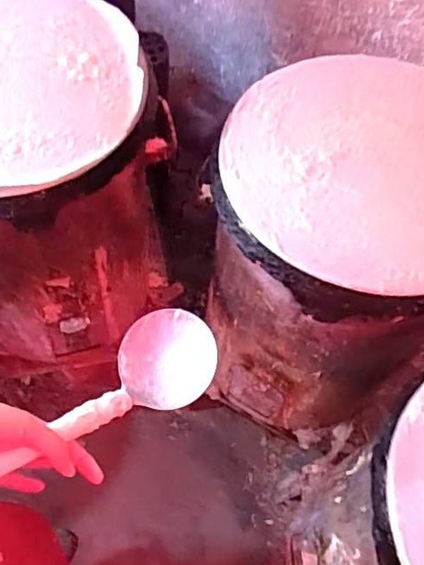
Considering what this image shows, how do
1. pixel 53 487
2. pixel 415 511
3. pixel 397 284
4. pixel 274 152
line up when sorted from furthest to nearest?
pixel 53 487 → pixel 274 152 → pixel 397 284 → pixel 415 511

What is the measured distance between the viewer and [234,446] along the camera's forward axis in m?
1.416

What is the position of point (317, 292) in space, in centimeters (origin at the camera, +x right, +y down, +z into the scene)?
(11.7, 1.8, 66.6)

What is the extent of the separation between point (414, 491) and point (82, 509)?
1035 mm

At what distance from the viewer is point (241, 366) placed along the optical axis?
0.959 m

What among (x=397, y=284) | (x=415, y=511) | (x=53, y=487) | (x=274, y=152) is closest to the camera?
(x=415, y=511)

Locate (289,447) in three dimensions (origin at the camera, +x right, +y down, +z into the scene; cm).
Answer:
(19.0, 42.2, 139.5)

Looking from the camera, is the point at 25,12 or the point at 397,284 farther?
the point at 25,12

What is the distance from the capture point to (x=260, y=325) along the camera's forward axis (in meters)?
0.829

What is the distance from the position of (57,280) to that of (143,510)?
0.777 m

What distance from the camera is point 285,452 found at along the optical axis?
139.5 cm

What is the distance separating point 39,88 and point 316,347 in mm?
497

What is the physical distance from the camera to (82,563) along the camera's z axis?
50.78 inches

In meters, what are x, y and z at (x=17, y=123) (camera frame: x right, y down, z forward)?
(-0.241, -0.188, 0.714)

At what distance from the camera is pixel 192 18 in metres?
1.746

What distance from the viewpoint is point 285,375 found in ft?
2.919

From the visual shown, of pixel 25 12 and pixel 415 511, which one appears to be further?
pixel 25 12

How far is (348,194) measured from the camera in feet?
2.378

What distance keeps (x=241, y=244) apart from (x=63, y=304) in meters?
0.376

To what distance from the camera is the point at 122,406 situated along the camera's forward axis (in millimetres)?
498

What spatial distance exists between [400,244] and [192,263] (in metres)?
1.166

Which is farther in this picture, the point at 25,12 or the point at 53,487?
the point at 53,487

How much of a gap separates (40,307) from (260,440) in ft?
2.411
